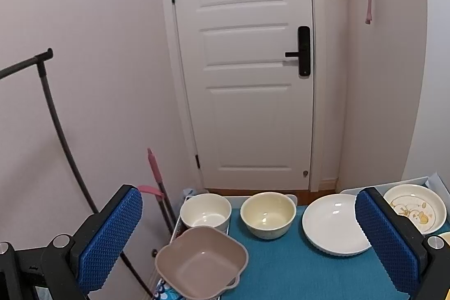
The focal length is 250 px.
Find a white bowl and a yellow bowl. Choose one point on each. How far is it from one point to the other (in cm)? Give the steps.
White bowl: pixel (205, 211), depth ≈ 55.6 cm
Yellow bowl: pixel (268, 214), depth ≈ 54.8 cm
Offset in the image plane ≈ 14.7 cm
Depth offset = 55.6 − 54.8 = 0.8 cm
Distance = √(offset in the image plane² + depth offset²) = √(14.7² + 0.8²) = 14.7 cm
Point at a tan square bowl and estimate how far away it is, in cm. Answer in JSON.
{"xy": [200, 263], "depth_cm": 44.9}
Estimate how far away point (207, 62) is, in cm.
128.4
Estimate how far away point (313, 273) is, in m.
0.43
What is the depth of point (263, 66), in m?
1.28
